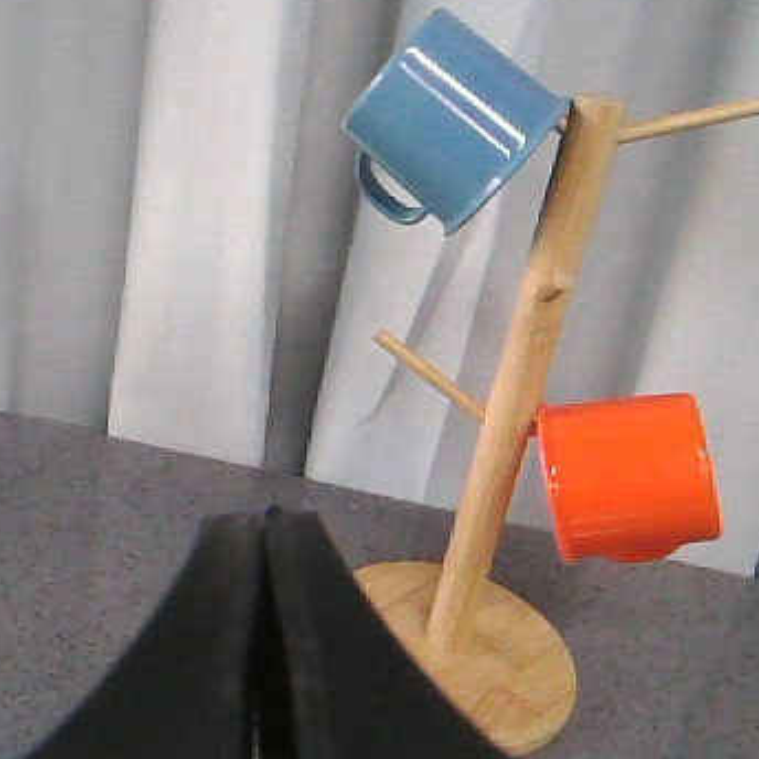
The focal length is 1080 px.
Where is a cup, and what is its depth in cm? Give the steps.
Position in the image: (453, 113)
Endpoints: (376, 75), (505, 182)
Span in pixels = sqrt((505 - 376)^2 + (182 - 75)^2) = 168 px
Physical span ≈ 6.7 cm
Distance = focal length * physical span / span in pixels = 1080 * 6.7 / 168 = 43.1 cm
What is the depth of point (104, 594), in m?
0.57
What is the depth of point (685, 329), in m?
0.61
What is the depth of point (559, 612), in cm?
61.0
